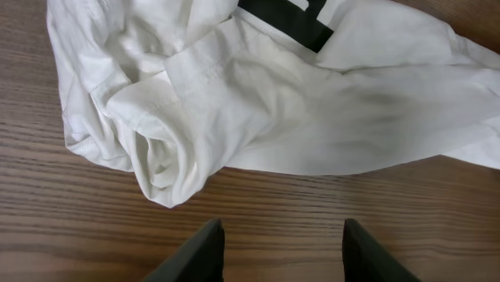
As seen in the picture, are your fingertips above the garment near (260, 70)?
no

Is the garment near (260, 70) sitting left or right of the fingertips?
left

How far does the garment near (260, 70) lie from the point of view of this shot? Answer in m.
0.207

